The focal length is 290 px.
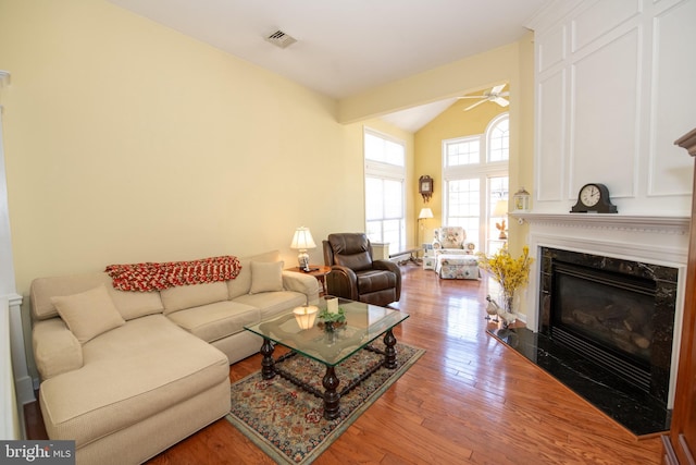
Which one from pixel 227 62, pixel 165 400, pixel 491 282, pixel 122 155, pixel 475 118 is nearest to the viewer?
pixel 165 400

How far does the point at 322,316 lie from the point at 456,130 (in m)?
5.82

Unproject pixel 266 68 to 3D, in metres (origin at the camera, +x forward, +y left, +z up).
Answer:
(3.70, 1.05, 2.12)

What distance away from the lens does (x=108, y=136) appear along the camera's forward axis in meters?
2.50

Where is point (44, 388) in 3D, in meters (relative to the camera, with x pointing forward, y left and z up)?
(1.50, 1.59, -0.81)

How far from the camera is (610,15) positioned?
2160 mm

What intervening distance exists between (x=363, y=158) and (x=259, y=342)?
3.89 meters

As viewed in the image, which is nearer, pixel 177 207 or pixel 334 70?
pixel 177 207

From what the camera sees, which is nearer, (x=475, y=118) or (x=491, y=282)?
(x=491, y=282)

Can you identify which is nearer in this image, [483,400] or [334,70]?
[483,400]

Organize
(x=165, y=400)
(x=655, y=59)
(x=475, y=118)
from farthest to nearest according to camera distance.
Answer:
(x=475, y=118) → (x=655, y=59) → (x=165, y=400)

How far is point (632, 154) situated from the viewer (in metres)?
2.05

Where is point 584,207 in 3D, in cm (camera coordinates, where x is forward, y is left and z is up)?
(235, -194, 21)

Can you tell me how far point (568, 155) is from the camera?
8.39 ft

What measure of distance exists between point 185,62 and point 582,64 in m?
3.72

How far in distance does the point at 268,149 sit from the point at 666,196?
377cm

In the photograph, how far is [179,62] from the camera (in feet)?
9.66

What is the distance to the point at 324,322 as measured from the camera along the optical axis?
2381 mm

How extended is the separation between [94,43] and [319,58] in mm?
2156

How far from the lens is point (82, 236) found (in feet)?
7.82

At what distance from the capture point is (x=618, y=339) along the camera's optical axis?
226 centimetres

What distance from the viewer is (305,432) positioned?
5.70 ft

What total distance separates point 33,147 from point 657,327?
463cm
